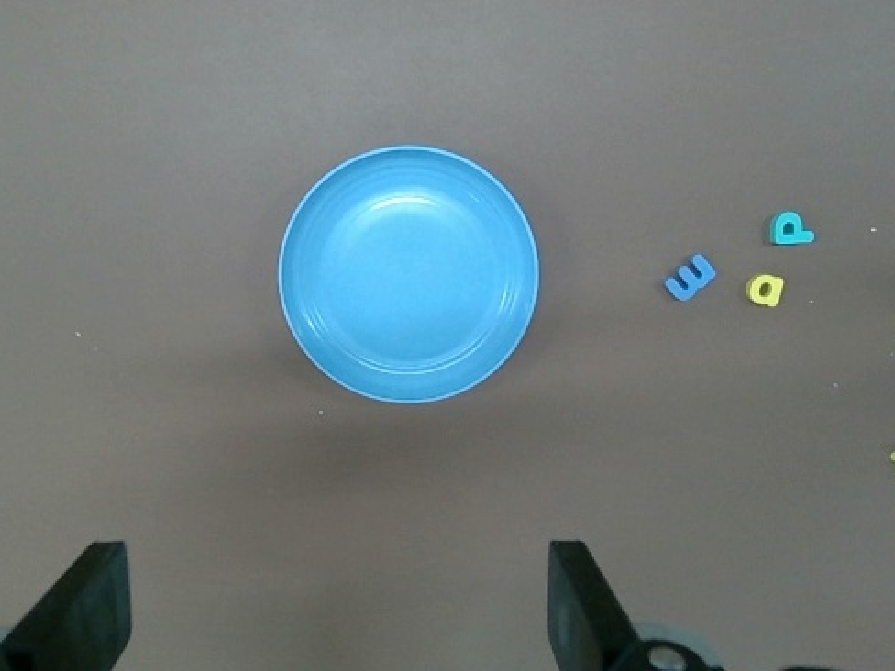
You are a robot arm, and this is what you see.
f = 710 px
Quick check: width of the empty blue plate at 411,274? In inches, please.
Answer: ~7.8 inches
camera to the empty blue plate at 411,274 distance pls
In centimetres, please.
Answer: ~55.7 centimetres
